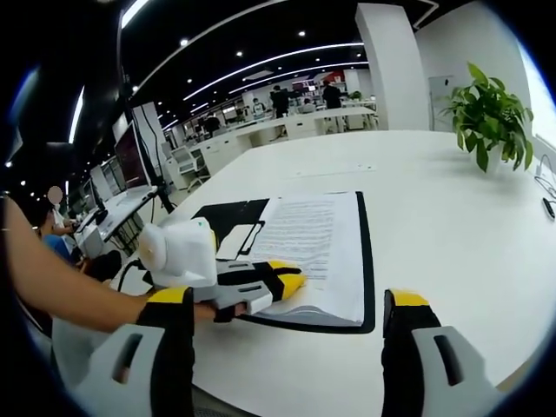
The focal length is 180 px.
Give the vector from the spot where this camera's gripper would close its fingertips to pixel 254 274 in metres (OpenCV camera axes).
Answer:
(-0.041, 0.014, 0.088)

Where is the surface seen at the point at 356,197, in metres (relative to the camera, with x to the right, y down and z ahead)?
(0.157, -0.034, 0.382)

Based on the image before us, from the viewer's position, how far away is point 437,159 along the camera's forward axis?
1.507 feet

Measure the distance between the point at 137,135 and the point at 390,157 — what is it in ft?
2.785

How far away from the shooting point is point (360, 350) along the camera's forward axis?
0.482ft

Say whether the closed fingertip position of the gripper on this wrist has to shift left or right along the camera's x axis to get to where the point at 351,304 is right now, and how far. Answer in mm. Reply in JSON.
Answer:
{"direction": "right", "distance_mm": 75}

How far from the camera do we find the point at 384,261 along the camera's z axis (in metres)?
0.237

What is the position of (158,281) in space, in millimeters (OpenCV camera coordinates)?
(-111, 60, 126)

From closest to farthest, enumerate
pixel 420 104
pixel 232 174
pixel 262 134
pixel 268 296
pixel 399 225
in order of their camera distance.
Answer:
pixel 268 296, pixel 399 225, pixel 232 174, pixel 420 104, pixel 262 134

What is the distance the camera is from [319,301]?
0.673 feet

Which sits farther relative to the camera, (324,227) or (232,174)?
(232,174)

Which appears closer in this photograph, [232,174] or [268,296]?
[268,296]

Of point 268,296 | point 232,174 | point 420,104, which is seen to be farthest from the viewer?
point 420,104

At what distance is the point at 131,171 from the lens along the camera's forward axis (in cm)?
50.9

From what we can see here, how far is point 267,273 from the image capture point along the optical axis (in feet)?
0.729

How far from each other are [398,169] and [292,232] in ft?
1.248

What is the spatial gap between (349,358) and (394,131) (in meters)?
1.092

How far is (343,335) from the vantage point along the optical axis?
16.9 cm

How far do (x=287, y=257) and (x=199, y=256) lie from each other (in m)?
0.167

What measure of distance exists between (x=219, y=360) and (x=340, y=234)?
266 mm

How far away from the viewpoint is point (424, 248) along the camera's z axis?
0.228 metres

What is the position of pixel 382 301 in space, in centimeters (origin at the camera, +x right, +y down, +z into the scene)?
(12.3, 11.2, 18.8)

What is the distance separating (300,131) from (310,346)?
7.913ft

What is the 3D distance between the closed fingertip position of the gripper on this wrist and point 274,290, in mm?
78

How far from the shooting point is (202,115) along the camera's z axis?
16.679 ft

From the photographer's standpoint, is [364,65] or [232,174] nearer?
[232,174]

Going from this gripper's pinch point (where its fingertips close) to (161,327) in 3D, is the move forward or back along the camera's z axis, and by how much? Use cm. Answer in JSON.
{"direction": "back", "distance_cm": 4.8}
